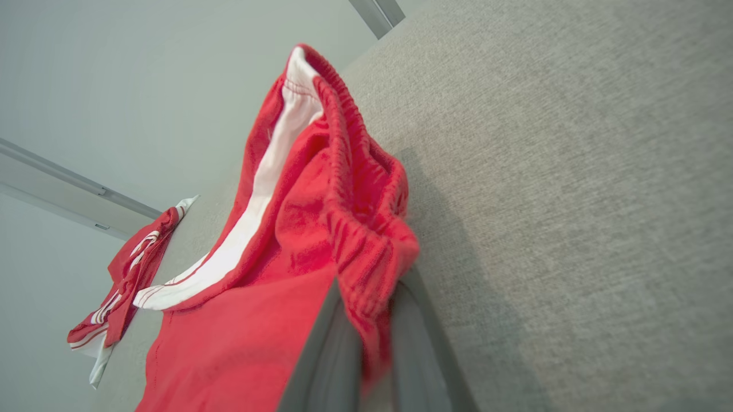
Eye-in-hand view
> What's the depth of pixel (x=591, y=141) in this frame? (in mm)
Approximately 107 millimetres
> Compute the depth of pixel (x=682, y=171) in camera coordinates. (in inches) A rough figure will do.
Approximately 3 inches
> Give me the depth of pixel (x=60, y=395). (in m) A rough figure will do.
Approximately 0.65 metres
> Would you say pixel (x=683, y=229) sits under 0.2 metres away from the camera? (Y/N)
Y
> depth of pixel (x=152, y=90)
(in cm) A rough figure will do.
Approximately 67 centimetres
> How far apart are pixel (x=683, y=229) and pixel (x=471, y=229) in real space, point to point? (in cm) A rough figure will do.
Approximately 6 centimetres
